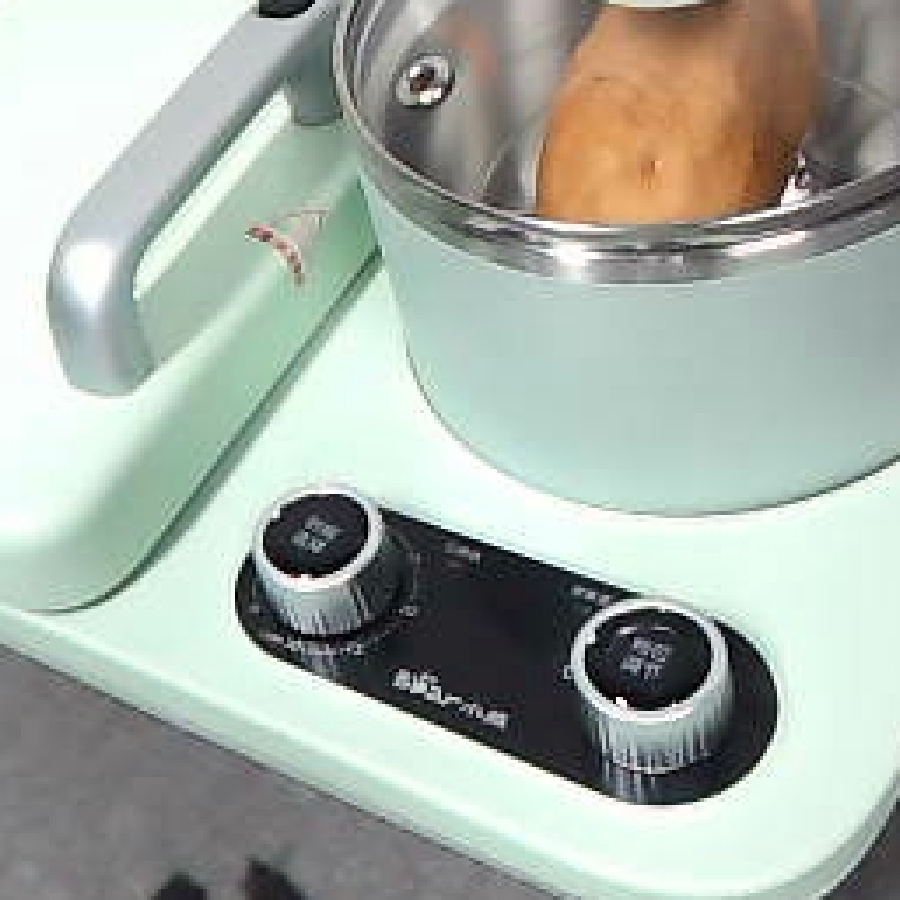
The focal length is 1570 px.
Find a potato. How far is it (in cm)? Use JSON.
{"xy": [684, 113], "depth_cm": 35.2}
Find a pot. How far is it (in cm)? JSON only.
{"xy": [730, 362], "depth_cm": 33.6}
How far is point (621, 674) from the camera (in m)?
0.341
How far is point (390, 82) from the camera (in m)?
0.381
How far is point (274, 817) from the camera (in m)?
0.423
